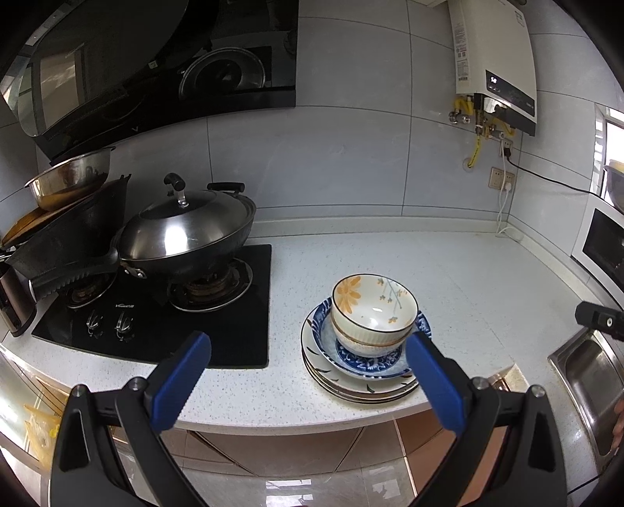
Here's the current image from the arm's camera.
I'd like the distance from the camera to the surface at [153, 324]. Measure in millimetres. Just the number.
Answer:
402
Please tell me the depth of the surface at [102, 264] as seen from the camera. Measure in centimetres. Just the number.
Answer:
27
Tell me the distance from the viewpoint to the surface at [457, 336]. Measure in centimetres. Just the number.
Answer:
38
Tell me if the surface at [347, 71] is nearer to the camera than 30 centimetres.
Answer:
No
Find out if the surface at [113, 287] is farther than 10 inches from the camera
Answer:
Yes
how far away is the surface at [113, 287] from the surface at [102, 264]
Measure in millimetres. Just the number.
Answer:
318
